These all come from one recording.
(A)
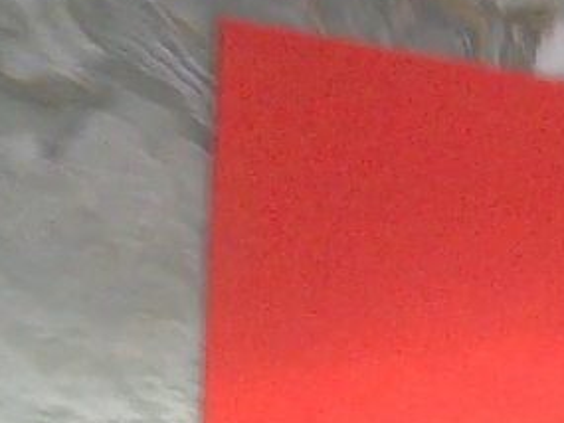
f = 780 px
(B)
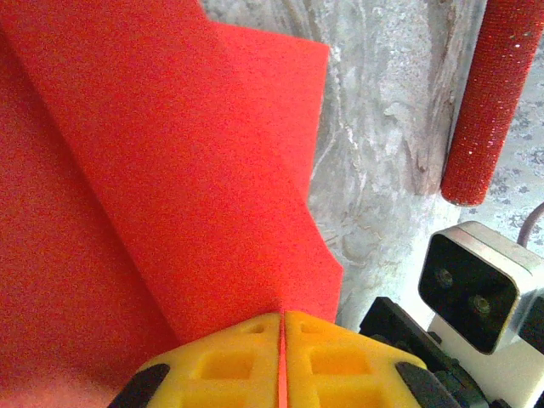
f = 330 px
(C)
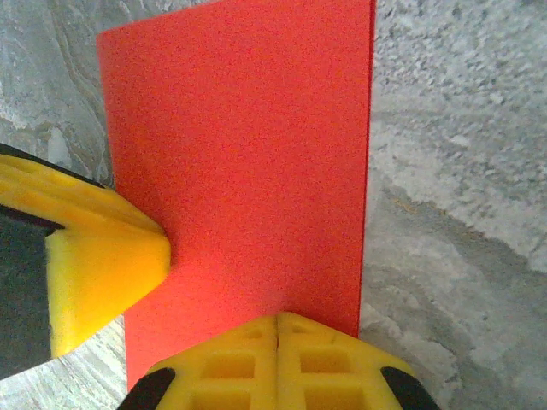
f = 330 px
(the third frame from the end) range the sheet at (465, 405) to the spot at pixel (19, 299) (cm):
12
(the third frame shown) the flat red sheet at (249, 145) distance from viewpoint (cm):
9
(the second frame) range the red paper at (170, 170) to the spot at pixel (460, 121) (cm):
29
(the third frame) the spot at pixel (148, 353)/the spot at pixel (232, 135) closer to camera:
spot at pixel (232, 135)
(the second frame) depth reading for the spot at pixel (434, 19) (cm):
17
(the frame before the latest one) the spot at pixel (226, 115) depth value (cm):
6
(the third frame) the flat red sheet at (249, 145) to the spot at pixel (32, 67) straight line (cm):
13
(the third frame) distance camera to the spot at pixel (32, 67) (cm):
15
